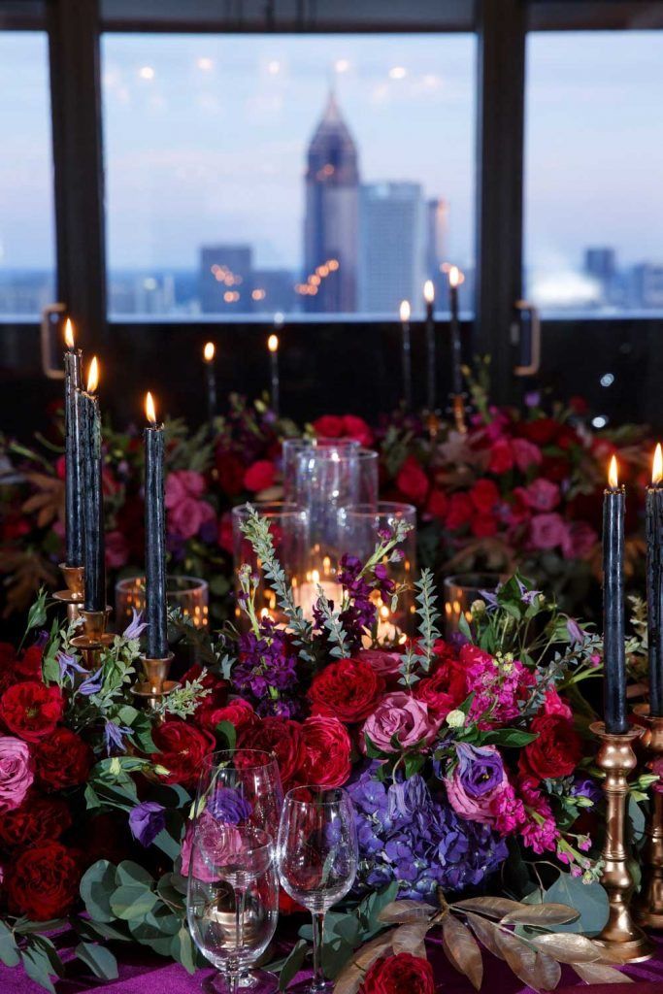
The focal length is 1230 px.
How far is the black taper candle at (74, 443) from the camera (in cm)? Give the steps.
Endpoints: (73, 325), (74, 568)
Actual span ≈ 23.9 cm
Apparent span = sqrt((74 - 73)^2 + (568 - 325)^2) = 243 px
Distance = focal length * actual span / apparent span = 1230 * 23.9 / 243 = 121.0 cm
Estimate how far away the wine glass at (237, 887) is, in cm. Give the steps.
Endpoints: (234, 751), (227, 993)
Actual span ≈ 17.8 cm
Apparent span = sqrt((234 - 227)^2 + (993 - 751)^2) = 242 px
Distance = focal length * actual span / apparent span = 1230 * 17.8 / 242 = 90.5 cm
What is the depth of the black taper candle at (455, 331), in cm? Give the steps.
Endpoints: (455, 265), (455, 396)
Actual span ≈ 26.6 cm
Apparent span = 396 - 265 = 131 px
Distance = focal length * actual span / apparent span = 1230 * 26.6 / 131 = 249.8 cm
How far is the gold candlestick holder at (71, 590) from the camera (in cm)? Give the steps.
Endpoints: (83, 567), (69, 620)
Actual span ≈ 5.4 cm
Apparent span = sqrt((83 - 69)^2 + (620 - 567)^2) = 55 px
Distance = focal length * actual span / apparent span = 1230 * 5.4 / 55 = 120.8 cm
